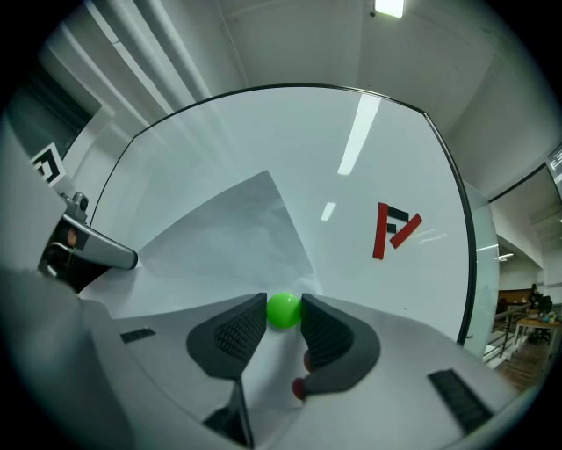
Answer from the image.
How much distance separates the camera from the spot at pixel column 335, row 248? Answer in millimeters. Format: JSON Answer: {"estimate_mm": 111}
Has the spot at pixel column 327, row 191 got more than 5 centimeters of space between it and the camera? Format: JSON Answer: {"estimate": true}
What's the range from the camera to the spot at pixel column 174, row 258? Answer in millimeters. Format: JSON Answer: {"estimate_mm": 130}
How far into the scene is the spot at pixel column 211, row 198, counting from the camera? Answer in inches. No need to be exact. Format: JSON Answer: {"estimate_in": 6}
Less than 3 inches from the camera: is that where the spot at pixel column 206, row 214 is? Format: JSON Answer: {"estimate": false}
